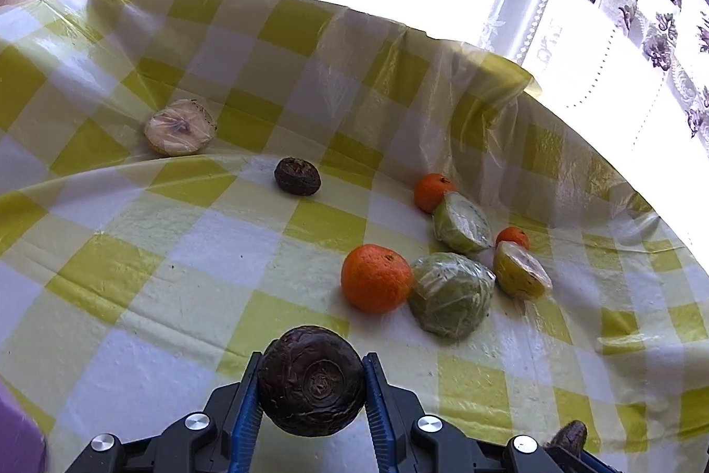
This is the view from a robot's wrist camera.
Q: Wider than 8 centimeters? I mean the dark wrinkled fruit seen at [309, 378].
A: No.
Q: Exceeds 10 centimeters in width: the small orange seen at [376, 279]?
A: No.
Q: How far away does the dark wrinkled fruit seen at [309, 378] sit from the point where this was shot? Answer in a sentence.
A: The estimated depth of the dark wrinkled fruit seen at [309, 378] from the camera is 10.0 centimeters.
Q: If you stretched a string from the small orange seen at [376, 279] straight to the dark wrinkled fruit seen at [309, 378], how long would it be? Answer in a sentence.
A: A straight line from the small orange seen at [376, 279] to the dark wrinkled fruit seen at [309, 378] would be 8.5 centimeters long.
